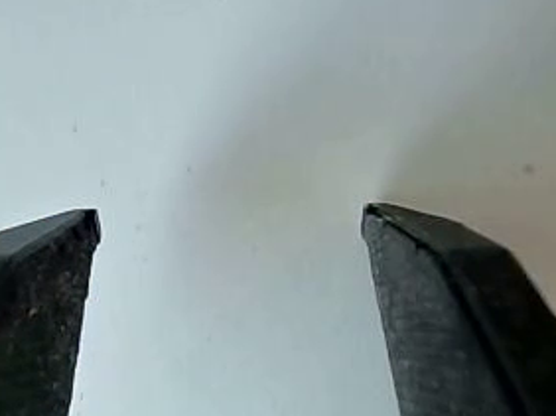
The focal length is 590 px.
Is the point at (310, 20) farther from the camera than the point at (206, 344), or is it the other way around? Answer in a sentence. -> The point at (310, 20) is the farther one.
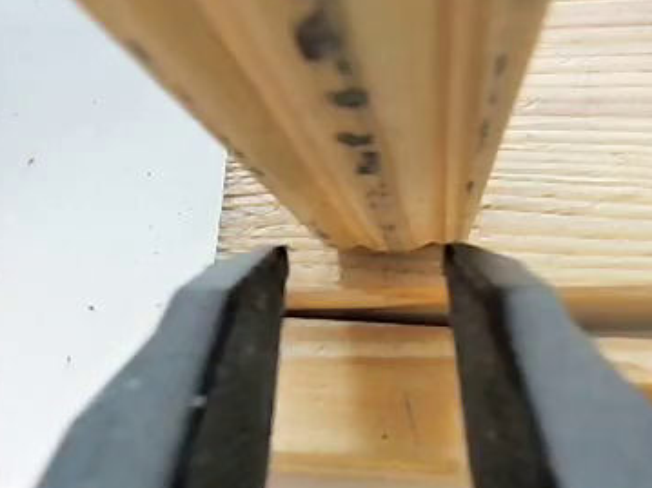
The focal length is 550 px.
Is the point at (520, 312) farther from the camera than the point at (629, 55), or is it the other way around? Answer in a sentence. -> The point at (629, 55) is the farther one.
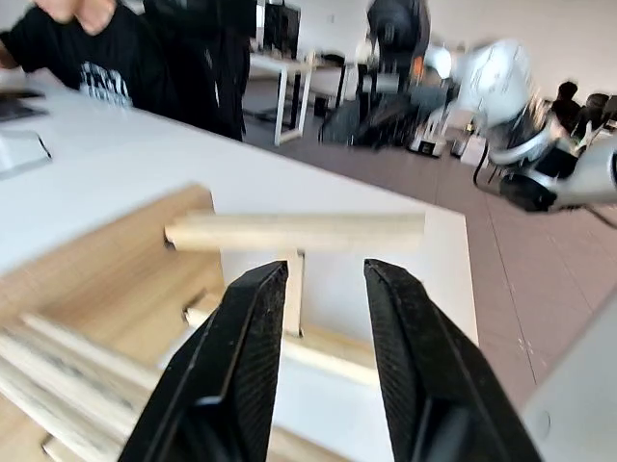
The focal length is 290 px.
Is the point at (70, 346) farther from the camera than the point at (505, 74), or is it the other way around? Answer in a sentence. -> The point at (505, 74) is the farther one.
